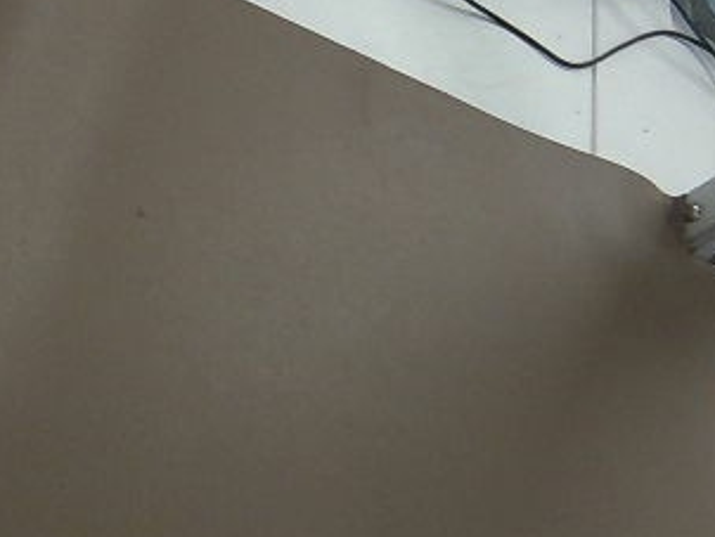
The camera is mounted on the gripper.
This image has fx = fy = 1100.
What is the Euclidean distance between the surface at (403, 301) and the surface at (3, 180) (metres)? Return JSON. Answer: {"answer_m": 0.156}
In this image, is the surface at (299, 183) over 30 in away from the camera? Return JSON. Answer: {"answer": false}
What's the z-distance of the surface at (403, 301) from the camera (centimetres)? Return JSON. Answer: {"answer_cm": 42.4}
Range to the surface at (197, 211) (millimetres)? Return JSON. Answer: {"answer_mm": 392}
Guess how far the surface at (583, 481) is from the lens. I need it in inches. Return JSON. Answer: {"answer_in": 17.0}
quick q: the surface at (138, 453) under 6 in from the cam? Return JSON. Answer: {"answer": false}
